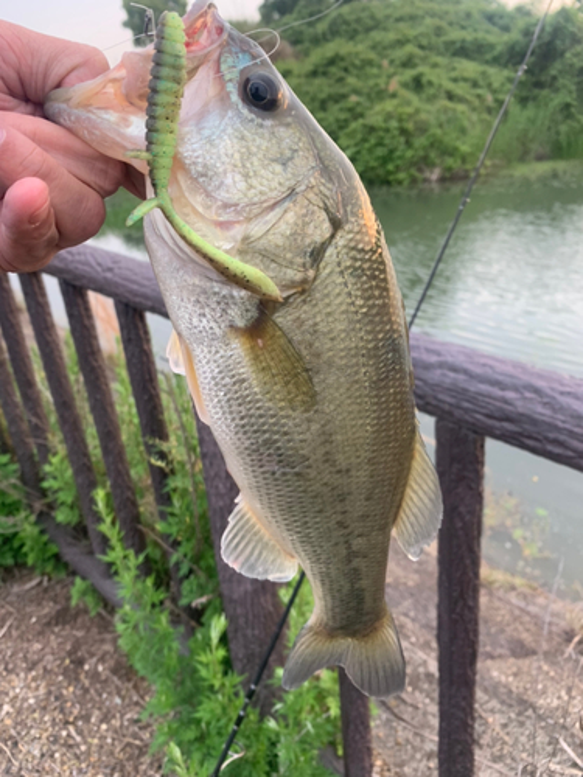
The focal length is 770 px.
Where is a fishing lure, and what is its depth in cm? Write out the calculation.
Position in the image: (167, 148)
Edge pixels: (160, 17), (241, 288)
Apparent span = sqrt((241 - 160)^2 + (288 - 17)^2) = 283 px
Actual span ≈ 11.5 cm
Depth = focal length * actual span / apparent span = 770 * 11.5 / 283 = 31.3 cm
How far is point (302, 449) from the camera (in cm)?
41.4
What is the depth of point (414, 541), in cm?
44.6
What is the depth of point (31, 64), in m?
0.439
